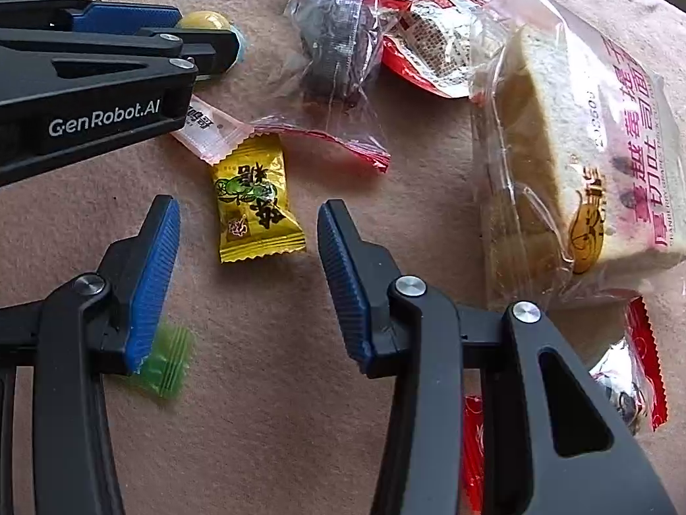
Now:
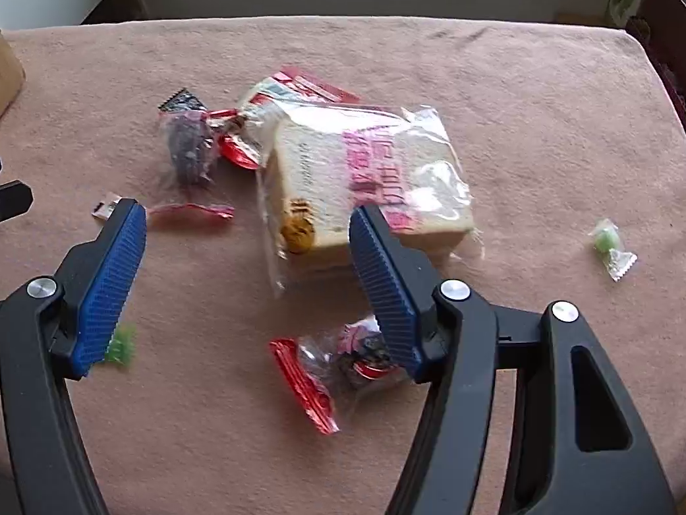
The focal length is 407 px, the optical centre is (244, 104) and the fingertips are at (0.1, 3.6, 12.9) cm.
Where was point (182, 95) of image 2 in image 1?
out of view
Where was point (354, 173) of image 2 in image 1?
[628, 141]
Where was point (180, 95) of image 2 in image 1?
out of view
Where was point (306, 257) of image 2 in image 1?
[580, 276]
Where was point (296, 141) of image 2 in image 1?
[551, 69]
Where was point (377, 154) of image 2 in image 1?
[644, 121]
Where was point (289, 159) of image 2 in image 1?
[549, 95]
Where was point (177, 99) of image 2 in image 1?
out of view
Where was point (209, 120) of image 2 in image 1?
[372, 4]
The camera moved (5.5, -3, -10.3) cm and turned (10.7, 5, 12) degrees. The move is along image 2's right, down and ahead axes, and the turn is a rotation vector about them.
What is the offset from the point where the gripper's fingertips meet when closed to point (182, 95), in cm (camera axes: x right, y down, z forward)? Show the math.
In image 1: out of view, so can't triangulate
Depth ~ 32.1 cm
Right of the camera = (x - centre x) * depth / focal length = (182 - 244) * 32.1 / 407 = -4.9 cm
Down from the camera = (y - centre y) * depth / focal length = (95 - 104) * 32.1 / 407 = -0.7 cm
Offset = (right, down, depth) - fingertips = (-4.9, -0.7, 32.1) - (0.1, 3.6, 12.9) = (-5.0, -4.3, 19.2) cm
Between the fingers? no
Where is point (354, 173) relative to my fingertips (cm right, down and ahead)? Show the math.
In image 1: (628, 141)
Lens distortion: too large to triangulate
Depth ~ 19.1 cm
Right of the camera ~ 5.3 cm
Down from the camera ~ 3.3 cm
Offset = (right, down, depth) - fingertips = (5.3, 3.3, 19.1) - (0.1, 3.6, 12.9) = (5.2, -0.3, 6.2) cm
Between the fingers? no
